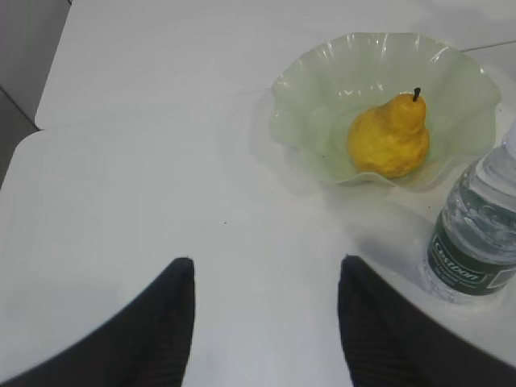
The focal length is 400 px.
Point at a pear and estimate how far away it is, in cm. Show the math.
Position in the image: (389, 136)
Opposite edges: (377, 106), (407, 174)
Apparent size = √((407 - 377)² + (174 - 106)²) = 74 px
Real size ≈ 6.9 cm
Distance = focal length × real size / apparent size = 400 × 6.9 / 74 = 37.3 cm
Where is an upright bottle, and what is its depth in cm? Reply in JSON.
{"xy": [476, 235], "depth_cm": 23.8}
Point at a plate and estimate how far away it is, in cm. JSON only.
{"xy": [322, 72], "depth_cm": 45.8}
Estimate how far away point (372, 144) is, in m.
0.356
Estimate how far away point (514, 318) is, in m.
0.303
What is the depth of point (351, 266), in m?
0.111
